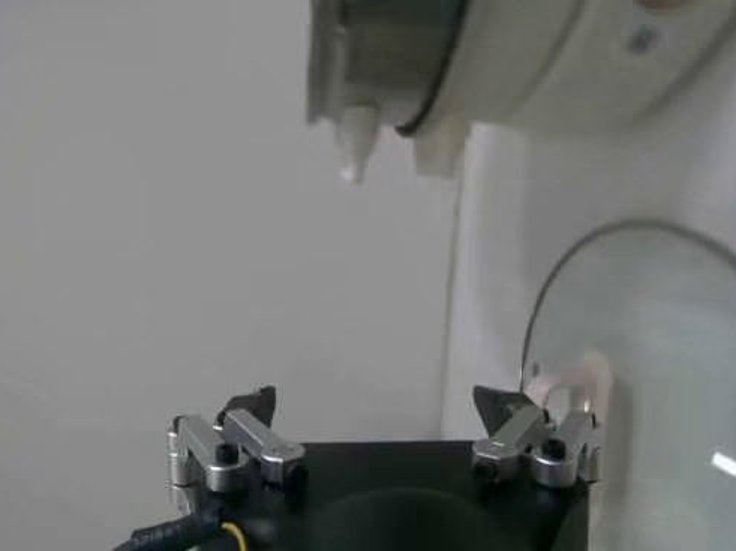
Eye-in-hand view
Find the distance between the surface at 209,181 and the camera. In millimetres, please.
It's roughly 621 mm from the lens.

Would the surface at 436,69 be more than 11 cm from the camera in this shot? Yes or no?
Yes.

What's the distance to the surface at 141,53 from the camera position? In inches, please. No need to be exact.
Roughly 23 in from the viewpoint.

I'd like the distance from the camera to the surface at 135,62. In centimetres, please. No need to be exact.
The surface at 135,62 sits about 59 cm away.

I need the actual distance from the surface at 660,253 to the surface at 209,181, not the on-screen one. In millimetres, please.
Somewhere around 506 mm.

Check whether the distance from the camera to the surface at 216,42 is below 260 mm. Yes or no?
No.

